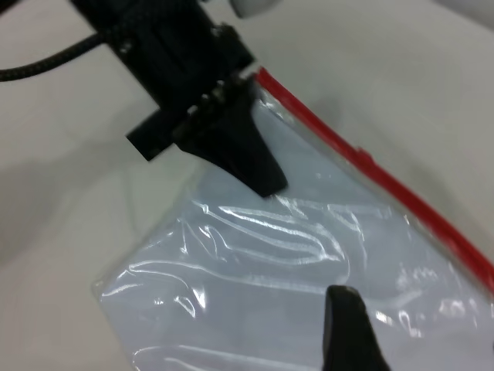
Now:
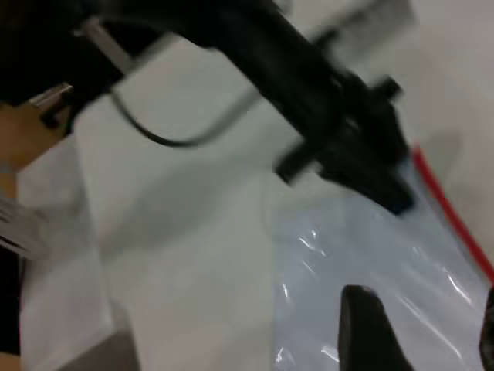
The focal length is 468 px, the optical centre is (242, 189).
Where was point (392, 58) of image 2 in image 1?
[278, 33]
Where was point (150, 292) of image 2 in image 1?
out of view
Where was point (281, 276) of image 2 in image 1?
[163, 302]
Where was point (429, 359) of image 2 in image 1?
out of view
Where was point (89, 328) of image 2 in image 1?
out of view
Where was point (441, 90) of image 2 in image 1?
[337, 67]
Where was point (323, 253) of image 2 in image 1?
[217, 266]
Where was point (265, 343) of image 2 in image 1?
out of view
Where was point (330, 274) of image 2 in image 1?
[228, 293]
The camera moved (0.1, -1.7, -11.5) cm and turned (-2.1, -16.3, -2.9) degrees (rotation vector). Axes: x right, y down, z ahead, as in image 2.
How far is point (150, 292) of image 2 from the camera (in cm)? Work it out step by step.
In image 1: out of view, so can't triangulate
Estimated depth ~ 57.0 cm
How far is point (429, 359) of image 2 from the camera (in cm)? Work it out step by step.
In image 1: out of view, so can't triangulate
Estimated depth ~ 38.7 cm
